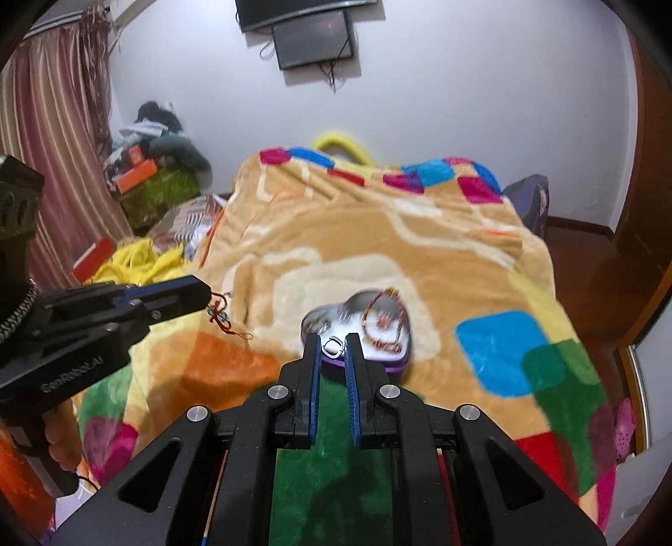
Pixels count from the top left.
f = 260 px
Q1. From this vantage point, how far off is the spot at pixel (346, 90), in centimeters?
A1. 107.2 cm

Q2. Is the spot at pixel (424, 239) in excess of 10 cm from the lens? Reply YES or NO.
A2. YES

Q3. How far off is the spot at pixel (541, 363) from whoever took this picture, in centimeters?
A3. 17.3 cm

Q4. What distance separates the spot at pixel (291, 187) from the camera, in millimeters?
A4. 609 mm

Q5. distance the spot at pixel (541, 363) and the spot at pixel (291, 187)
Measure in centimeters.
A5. 60.5 cm

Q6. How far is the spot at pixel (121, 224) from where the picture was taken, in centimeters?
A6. 137.0 cm

